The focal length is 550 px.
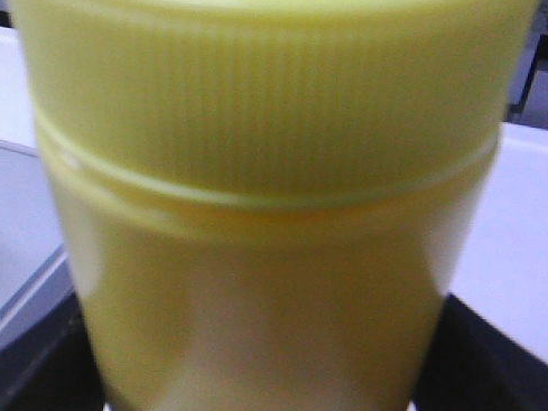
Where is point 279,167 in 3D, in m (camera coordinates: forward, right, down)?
(0.061, 0.001, -0.004)

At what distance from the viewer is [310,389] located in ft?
0.249

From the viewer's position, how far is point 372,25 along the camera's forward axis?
60mm

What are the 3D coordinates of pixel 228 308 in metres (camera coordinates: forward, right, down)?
(0.066, -0.005, 0.012)

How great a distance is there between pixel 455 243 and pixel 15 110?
1.051ft

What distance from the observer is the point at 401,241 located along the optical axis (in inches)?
2.92

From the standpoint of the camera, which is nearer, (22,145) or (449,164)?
(449,164)

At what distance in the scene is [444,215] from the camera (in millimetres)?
81

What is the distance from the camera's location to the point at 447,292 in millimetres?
95

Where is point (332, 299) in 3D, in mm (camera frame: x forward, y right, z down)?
(69, 7, 11)

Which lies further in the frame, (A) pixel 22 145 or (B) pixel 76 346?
(A) pixel 22 145

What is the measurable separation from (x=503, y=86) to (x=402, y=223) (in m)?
0.034

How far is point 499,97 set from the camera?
0.292 ft

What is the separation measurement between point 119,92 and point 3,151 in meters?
0.212

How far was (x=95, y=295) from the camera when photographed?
0.075 metres

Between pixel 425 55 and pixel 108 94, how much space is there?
0.037 m

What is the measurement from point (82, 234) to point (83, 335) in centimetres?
2.3

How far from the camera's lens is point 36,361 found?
0.245 ft

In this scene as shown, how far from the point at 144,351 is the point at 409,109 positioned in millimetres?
46

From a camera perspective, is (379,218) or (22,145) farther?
(22,145)

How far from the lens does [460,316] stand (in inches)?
3.51
